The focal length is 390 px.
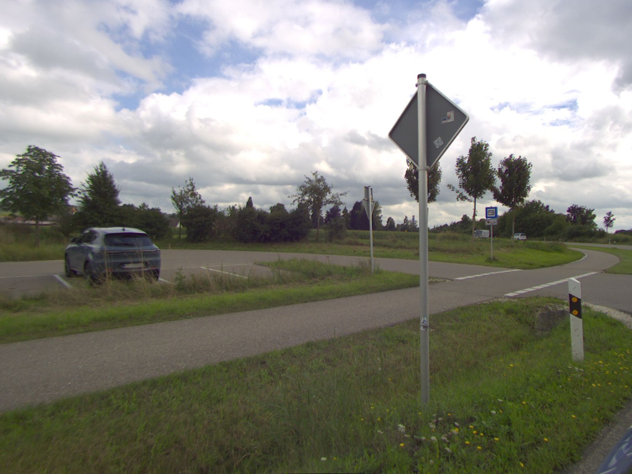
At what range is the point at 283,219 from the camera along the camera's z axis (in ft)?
98.8

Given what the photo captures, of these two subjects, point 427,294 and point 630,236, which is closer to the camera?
point 427,294

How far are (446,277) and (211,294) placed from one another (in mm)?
8404

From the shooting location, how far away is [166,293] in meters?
10.2

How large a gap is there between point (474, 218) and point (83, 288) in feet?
71.5

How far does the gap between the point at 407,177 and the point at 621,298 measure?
65.6 feet

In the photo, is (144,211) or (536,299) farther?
(144,211)

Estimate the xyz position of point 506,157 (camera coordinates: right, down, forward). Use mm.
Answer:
(14865, -6013, 30128)

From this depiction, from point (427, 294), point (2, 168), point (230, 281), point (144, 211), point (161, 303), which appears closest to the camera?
point (161, 303)

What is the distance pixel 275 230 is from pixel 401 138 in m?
27.2

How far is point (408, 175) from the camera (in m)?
28.6

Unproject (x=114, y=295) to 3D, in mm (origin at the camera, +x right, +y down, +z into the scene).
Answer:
(-4832, 1354, 9595)

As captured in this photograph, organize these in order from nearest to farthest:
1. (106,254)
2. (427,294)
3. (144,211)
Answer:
(106,254) < (427,294) < (144,211)

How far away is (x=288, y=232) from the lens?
29966 millimetres

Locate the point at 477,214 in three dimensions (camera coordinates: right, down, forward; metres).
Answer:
(10.29, -1.38, 24.67)

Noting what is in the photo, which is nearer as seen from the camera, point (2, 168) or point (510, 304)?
point (510, 304)

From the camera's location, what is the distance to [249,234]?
30.2 m

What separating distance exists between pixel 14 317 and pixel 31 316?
0.36 meters

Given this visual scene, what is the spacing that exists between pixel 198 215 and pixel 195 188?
8.15 ft

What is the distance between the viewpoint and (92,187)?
3104cm

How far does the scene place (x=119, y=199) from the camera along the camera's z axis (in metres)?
33.0

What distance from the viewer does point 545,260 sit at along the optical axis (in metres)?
21.9

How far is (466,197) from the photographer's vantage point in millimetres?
24946
